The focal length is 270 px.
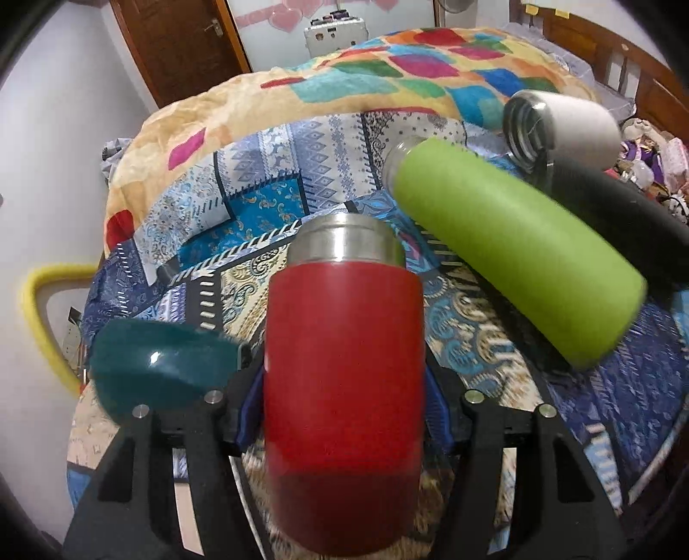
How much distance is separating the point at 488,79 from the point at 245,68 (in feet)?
5.365

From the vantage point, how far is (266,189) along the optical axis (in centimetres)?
34.1

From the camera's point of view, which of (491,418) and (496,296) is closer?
(491,418)

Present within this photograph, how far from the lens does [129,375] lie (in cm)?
9.0

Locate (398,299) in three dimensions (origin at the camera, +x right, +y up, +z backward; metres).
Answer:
(0.018, -0.007, -0.087)

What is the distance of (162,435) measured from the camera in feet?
0.185

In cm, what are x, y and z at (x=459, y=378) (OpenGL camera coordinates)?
(4.0, -3.6, -8.3)

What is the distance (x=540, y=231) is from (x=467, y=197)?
0.144 ft

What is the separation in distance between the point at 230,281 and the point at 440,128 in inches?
16.10

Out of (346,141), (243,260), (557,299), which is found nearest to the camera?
(557,299)

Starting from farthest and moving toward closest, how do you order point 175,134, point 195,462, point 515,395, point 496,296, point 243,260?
point 175,134 > point 243,260 > point 496,296 > point 515,395 > point 195,462

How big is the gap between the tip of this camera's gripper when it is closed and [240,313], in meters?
0.091

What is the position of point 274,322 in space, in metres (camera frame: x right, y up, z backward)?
(-0.025, -0.016, -0.090)

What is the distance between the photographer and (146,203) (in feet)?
1.265

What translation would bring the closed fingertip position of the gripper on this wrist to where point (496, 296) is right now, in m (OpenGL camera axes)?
(0.096, 0.023, -0.018)

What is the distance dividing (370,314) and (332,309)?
0.039 feet

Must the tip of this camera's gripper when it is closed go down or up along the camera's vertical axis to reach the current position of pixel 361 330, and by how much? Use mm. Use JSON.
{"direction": "up", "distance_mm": 19}

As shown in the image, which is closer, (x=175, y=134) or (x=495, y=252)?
(x=495, y=252)

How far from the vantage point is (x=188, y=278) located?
21.3 centimetres

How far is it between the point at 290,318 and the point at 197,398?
0.068 metres

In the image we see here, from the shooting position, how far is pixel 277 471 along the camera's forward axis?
2.88 inches

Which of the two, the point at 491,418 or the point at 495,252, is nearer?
the point at 491,418

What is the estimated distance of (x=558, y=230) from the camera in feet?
0.313

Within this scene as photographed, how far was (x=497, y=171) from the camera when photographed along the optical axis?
12.6 cm

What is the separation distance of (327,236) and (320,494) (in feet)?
0.293

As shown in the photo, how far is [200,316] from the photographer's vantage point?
18.6cm

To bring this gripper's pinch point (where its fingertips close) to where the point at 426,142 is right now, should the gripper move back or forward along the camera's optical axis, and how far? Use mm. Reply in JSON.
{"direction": "forward", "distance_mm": 20}
